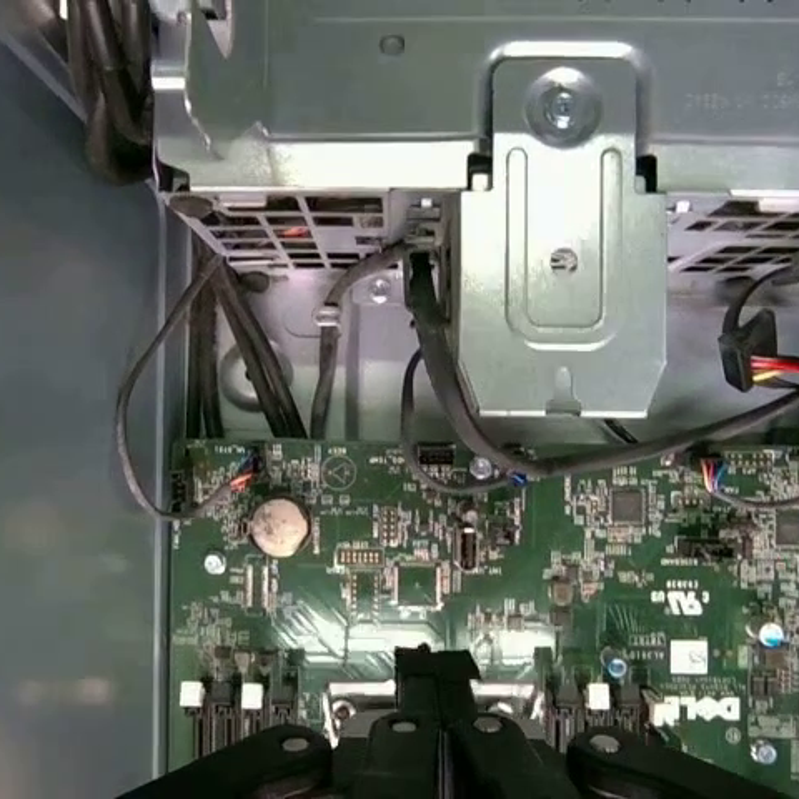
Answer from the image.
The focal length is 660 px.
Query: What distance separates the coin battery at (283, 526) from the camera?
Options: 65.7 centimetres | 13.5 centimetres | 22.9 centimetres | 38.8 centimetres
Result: 22.9 centimetres
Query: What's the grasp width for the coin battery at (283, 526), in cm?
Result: 2.0 centimetres
